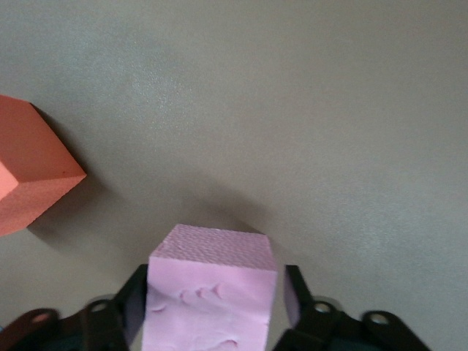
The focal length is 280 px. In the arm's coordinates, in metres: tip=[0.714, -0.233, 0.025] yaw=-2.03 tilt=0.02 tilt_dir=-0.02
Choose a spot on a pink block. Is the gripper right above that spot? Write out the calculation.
Pink block: pixel (212, 277)
Spot straight below the gripper: (218, 285)
Gap right in the picture ≈ 0.001 m
Gap up in the picture ≈ 0.019 m
Picture right, in the arm's axes = (cos(yaw), sin(yaw)) = (cos(-2.03), sin(-2.03)) = (-0.443, -0.896)
Picture up, in the arm's axes = (-sin(yaw), cos(yaw)) = (0.896, -0.443)
Move = gap right × picture right + gap up × picture up = 0.001 × (-0.443, -0.896) + 0.019 × (0.896, -0.443) = (0.017, -0.009) m
New position = tip + move = (0.714, -0.233) + (0.017, -0.009) = (0.731, -0.242) m
Length of the move = √(0.017² + (-0.009)²) = 0.019 m
Lined up (within 0.02 m)? 0.019 < 0.02, so yes
